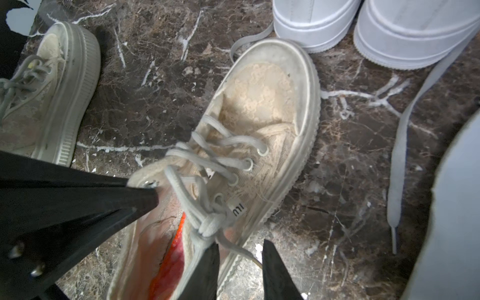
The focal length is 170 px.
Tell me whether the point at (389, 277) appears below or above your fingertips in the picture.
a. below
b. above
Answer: a.
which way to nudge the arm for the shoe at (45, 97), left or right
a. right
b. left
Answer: b.
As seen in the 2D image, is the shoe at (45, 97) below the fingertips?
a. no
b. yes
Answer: a.
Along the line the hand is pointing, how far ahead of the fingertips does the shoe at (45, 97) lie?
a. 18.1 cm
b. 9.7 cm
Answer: a.
